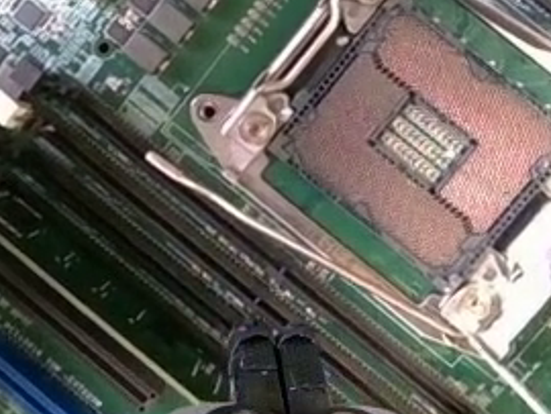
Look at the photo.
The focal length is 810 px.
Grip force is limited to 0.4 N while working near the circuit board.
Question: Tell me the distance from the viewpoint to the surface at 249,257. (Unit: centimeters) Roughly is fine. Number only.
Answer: 21

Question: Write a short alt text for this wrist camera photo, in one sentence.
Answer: A gripper's dark fingertips over a green computer motherboard with an empty processor socket and long dark memory slots.

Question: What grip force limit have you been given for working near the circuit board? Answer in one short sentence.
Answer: The grip force limit is 0.4 N.

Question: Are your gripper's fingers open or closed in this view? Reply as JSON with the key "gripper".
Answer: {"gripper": "closed"}

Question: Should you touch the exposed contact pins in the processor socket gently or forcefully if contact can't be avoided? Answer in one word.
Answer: Gently

